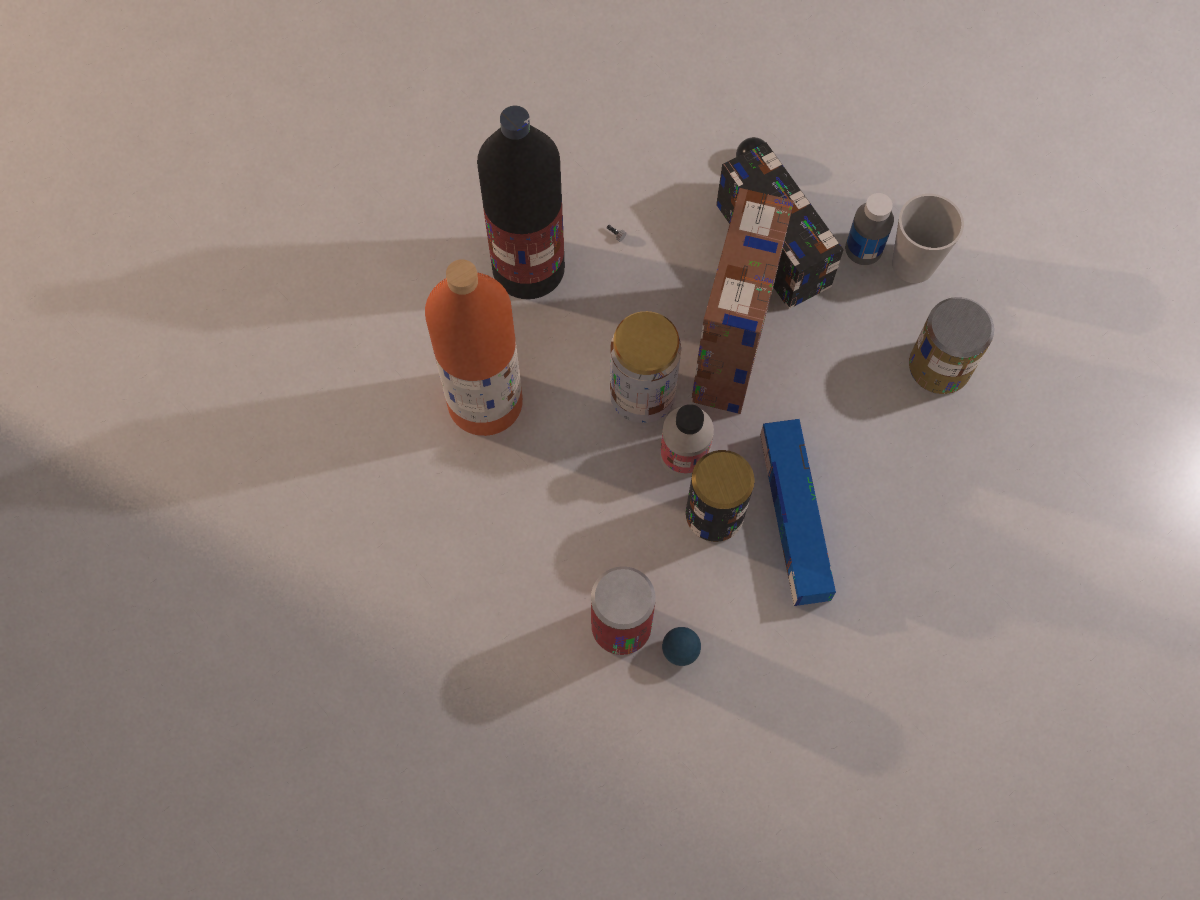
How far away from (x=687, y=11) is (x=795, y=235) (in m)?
0.412

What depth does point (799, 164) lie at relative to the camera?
178.8cm

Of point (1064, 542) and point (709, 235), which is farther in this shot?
point (709, 235)

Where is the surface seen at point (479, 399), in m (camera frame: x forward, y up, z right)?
(1.556, 0.055, -0.131)

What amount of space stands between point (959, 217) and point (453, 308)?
61.9 centimetres

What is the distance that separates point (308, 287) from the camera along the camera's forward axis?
172.4 centimetres

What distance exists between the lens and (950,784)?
1.512 meters

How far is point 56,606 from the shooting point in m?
1.581

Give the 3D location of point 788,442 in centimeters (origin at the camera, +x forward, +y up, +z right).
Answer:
(161.3, 0.8, 21.2)

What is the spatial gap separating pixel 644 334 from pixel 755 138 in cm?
36.5

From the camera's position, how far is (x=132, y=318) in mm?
1709

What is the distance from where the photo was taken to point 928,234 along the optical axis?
1.715 meters

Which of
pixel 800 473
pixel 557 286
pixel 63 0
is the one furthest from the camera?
pixel 63 0

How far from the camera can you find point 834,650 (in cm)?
156.4

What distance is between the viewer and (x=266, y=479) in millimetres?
1635

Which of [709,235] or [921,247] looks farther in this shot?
[709,235]

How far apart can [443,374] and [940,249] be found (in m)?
0.581
